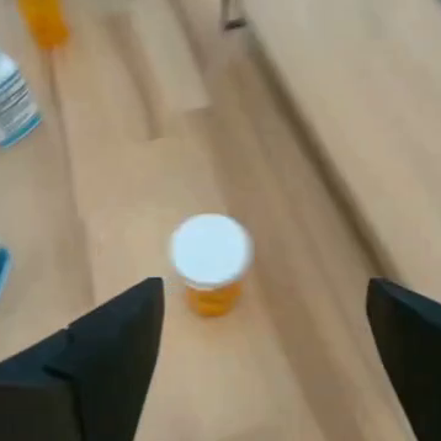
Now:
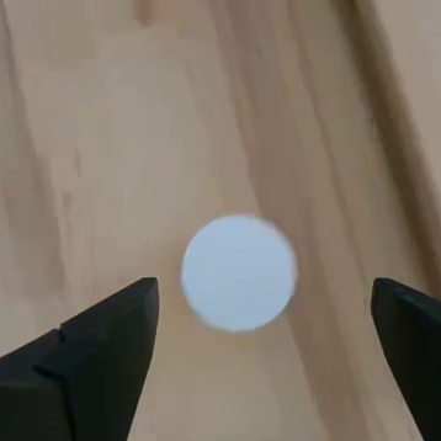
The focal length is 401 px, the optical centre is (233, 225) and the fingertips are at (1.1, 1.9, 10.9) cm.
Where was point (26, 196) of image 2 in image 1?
[70, 247]
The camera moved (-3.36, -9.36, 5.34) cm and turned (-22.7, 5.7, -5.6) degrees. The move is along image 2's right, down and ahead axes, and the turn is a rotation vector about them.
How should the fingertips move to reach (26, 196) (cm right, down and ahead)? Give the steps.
Match in image 1: (70, 247)
Lens distortion: small
With the camera's turn undone = (70, 247) rotated by (22.7, -5.7, 5.6) degrees = (14, 59)
Disparity in y = 59 - 196 = -137 px
Pixels from centre = 59 - 225 = -166 px
Depth = (focal length · move down - pixels from centre · move ahead) / disparity = (401 · (-9.36) - (-166) · 5.34) / (-137) = (-3753.36 - (-886.44)) / (-137) = -2866.92 / (-137) = 20.9 cm
Right of the camera = (x - centre x) · depth / focal length = (26 - 233) · 20.9 / 401 = -10.8 cm
Down from the camera = (y - centre y) · depth / focal length = (196 - 225) · 20.9 / 401 = -1.5 cm
Offset = (right, down, depth) - fingertips = (-10.8, -1.5, 20.9) - (1.1, 1.9, 10.9) = (-11.9, -3.4, 10.0) cm
Would closing now pinch that exact spot? no
